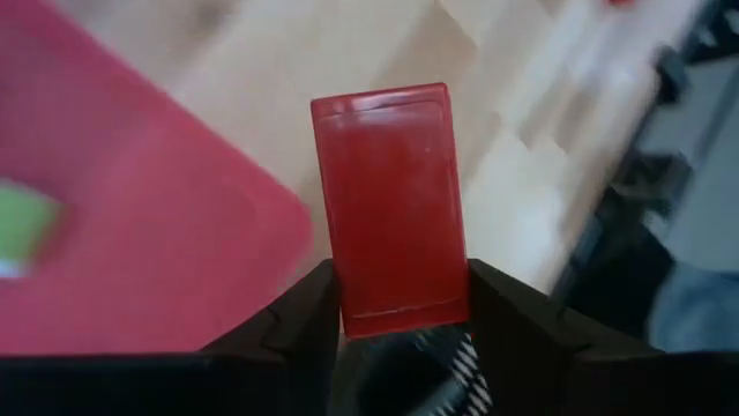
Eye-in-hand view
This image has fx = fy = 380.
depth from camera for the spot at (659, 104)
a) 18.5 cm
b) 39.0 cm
b)
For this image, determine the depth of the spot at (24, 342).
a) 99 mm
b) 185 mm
b)
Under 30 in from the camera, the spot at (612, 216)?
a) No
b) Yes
b)
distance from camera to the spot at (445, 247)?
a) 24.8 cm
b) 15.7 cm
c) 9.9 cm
c)
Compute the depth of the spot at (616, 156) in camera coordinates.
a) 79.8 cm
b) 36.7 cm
b)
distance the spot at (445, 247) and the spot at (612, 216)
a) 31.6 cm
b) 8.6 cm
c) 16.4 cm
a)
